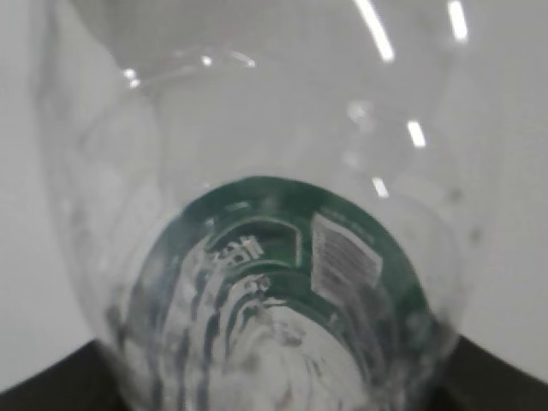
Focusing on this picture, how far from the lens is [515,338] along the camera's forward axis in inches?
11.32

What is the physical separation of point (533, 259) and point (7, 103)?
381 mm

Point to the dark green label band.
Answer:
(291, 241)

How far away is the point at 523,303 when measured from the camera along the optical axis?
0.287 meters

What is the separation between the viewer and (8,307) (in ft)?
1.021

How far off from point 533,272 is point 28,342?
36.2 cm

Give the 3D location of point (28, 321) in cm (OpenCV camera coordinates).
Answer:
(-18.2, 9.7, 31.2)

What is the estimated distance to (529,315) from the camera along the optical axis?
0.287 meters

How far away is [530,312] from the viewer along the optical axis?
28.7 centimetres

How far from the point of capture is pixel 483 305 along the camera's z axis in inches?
11.44

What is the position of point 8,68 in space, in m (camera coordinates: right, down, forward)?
(-0.190, -0.086, 0.300)

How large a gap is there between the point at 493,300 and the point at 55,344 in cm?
31.5

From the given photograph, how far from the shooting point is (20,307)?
1.022 feet

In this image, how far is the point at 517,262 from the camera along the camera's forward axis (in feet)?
0.942

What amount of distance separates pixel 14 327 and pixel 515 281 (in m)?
0.358
